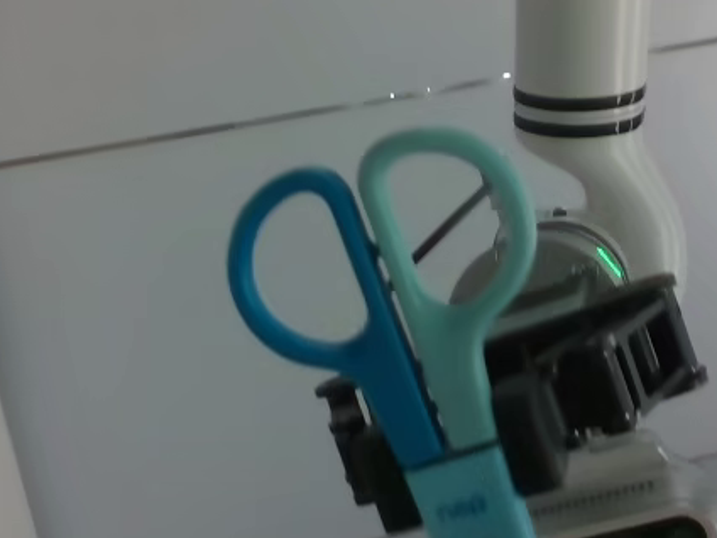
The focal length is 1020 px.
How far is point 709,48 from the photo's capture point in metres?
0.841

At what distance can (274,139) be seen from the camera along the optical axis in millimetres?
783

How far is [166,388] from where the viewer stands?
81.8cm

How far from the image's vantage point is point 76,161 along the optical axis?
756 millimetres

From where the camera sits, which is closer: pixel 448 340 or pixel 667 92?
pixel 448 340

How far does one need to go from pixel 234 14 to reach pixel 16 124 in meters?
0.174

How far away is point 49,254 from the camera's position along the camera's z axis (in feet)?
2.530

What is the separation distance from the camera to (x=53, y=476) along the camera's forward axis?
2.684 ft

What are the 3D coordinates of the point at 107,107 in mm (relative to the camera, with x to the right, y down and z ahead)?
(-181, -117, 749)

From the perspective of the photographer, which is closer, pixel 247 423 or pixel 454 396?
pixel 454 396

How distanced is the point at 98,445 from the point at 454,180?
0.354 m

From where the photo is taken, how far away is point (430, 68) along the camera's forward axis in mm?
792

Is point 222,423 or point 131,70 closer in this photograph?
point 131,70

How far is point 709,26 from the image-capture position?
32.83 inches

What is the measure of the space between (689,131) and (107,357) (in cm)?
50.9

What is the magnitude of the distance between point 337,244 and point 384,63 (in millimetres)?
146

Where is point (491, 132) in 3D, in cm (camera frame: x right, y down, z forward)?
(10.6, -10.9, 81.8)
